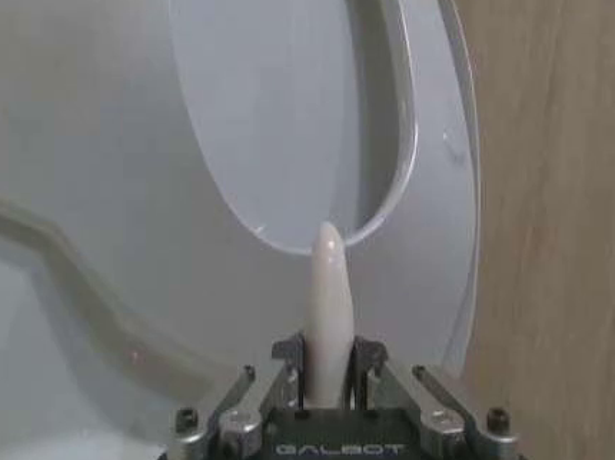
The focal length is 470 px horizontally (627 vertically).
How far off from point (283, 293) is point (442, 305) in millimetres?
125

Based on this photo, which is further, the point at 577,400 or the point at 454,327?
the point at 577,400

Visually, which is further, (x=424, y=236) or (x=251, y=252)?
(x=424, y=236)

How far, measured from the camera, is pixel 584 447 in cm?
53.5

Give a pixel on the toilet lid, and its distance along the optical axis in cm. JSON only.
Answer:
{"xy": [442, 147], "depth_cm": 36.3}

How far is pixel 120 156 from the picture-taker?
225 mm

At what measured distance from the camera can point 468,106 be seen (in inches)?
16.21

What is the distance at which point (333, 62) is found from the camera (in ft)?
1.301

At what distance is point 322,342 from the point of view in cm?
17.8

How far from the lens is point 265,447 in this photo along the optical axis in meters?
0.120

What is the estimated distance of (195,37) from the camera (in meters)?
0.309

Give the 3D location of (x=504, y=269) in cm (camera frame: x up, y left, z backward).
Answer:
(-4.3, -28.4, -67.2)

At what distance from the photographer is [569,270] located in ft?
1.973

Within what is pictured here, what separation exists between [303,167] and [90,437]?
20.0 centimetres

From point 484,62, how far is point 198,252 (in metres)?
0.710

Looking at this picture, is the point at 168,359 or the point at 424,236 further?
the point at 424,236

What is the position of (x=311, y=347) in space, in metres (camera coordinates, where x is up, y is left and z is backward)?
(-0.034, -0.001, -0.180)

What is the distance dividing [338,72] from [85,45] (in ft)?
0.755
